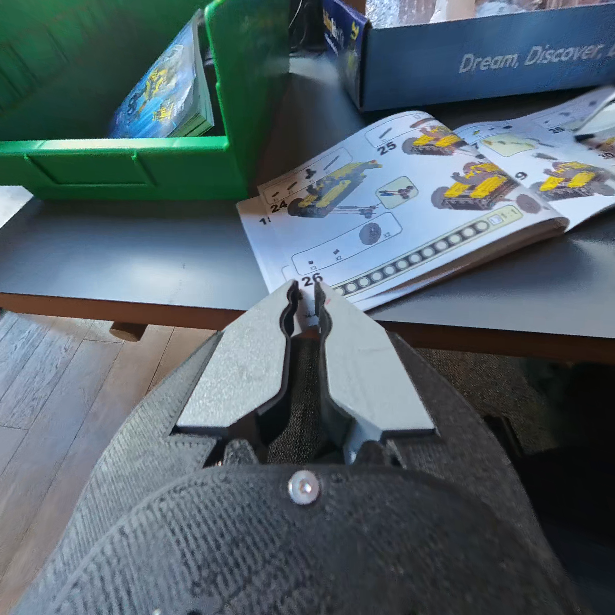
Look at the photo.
Prompt: I need to know: is the spot at (x=418, y=261) over 0.2m from the camera?
Response: No.

Prompt: I need to know: is the spot at (x=338, y=573) over 0.023m from the camera?
Response: Yes.

Prompt: I need to know: is the spot at (x=219, y=269) over 0.1m from the camera?
Response: Yes.

Prompt: I need to know: is the spot at (x=503, y=375) over 0.3m from the camera?
Response: Yes.

